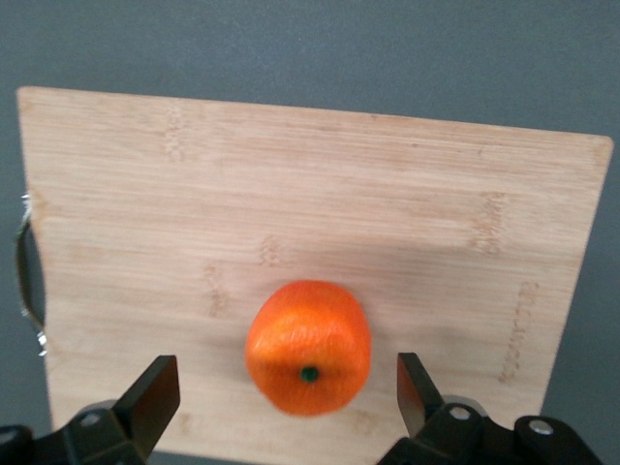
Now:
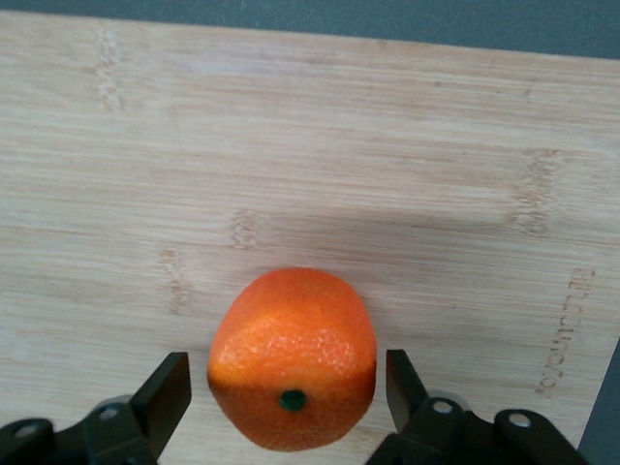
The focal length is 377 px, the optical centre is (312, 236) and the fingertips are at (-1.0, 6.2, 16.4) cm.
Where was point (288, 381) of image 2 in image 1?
[306, 360]
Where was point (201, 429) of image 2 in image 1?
[229, 412]
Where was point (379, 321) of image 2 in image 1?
[374, 322]
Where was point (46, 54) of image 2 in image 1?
[129, 122]
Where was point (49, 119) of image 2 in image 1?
[128, 168]
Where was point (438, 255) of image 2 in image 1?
[418, 271]
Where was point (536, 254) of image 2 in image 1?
[493, 270]
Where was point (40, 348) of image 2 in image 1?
[104, 344]
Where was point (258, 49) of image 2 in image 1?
[284, 120]
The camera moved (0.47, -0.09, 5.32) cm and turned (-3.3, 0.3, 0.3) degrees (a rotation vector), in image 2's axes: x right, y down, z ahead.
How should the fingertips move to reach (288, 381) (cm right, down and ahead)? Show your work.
In image 1: (306, 360)
Lens distortion: small
With the camera's turn undone = (306, 360) rotated by (3.3, -0.3, -0.3) degrees = (305, 336)
Shift in y = 336 - 381 = -45 px
Pixels from centre = 336 - 236 = 100 px
Depth = (focal length × move down - pixels from centre × move ahead) / shift = (377 × (-0.09) - 100 × 5.32) / (-45) = (-33.93 - 532) / (-45) = -565.93 / (-45) = 12.6 cm
Right of the camera = (x - centre x) × depth / focal length = (288 - 312) × 12.6 / 377 = -0.8 cm
Down from the camera = (y - centre y) × depth / focal length = (381 - 236) × 12.6 / 377 = 4.8 cm
From the fingertips = (right, down, depth) - fingertips = (-0.8, 4.8, 12.6) - (-1.0, 6.2, 16.4) = (0.2, -1.4, -3.8) cm
Between the fingers? maybe
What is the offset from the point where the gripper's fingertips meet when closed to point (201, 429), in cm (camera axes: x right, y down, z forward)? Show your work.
In image 1: (229, 412)
Lens distortion: small
With the camera's turn undone = (229, 412) rotated by (3.3, -0.3, -0.3) degrees = (230, 387)
Shift in y = 387 - 429 = -42 px
Pixels from centre = 387 - 236 = 151 px
Depth = (focal length × move down - pixels from centre × move ahead) / shift = (377 × (-0.09) - 151 × 5.32) / (-42) = (-33.93 - 803.32) / (-42) = -837.25 / (-42) = 19.9 cm
Right of the camera ≈ -6.0 cm
Down from the camera ≈ 10.3 cm
From the fingertips = (right, down, depth) - fingertips = (-6.0, 10.3, 19.9) - (-1.0, 6.2, 16.4) = (-5.0, 4.1, 3.5) cm
Between the fingers? no
